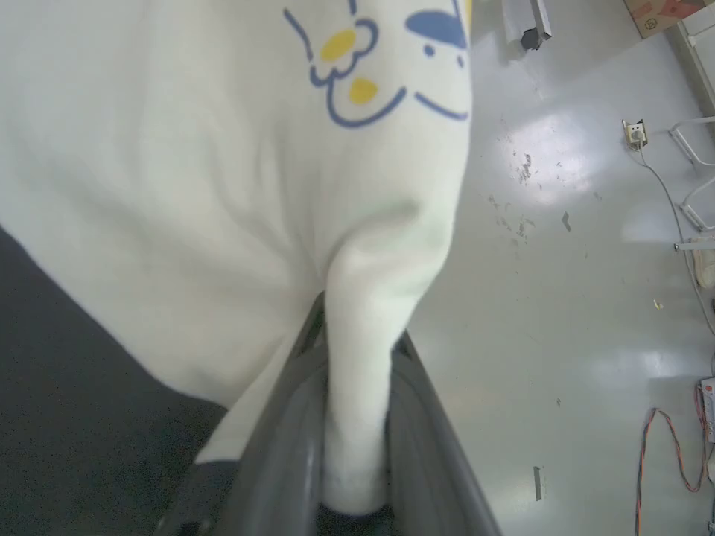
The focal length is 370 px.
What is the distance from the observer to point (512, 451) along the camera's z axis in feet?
2.525

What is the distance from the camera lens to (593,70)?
140.2cm

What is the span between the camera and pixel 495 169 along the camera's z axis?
920 millimetres

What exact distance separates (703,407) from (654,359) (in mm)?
429

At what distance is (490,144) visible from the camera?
36.63 inches

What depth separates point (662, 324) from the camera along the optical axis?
130.3cm

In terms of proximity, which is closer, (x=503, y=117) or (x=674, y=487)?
(x=503, y=117)

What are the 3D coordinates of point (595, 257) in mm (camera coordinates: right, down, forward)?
(711, -30, 1119)

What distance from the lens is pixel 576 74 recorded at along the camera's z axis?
1.305 metres

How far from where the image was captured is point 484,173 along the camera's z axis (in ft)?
2.928

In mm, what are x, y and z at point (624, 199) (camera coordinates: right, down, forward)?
(947, -242, 1322)

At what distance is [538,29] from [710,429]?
5.108 feet

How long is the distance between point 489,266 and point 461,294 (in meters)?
0.120

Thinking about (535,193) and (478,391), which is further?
(535,193)

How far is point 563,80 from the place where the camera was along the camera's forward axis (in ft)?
4.049

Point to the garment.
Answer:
[160,186]

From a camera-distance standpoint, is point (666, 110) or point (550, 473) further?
point (666, 110)

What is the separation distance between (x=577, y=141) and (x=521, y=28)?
39.9 cm
